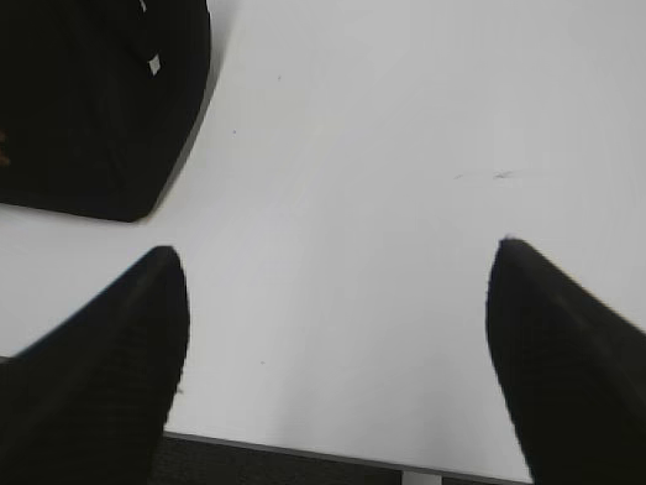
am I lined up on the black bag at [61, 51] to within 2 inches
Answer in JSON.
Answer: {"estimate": false}
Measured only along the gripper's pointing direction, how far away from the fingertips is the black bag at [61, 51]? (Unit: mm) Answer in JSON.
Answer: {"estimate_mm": 189}
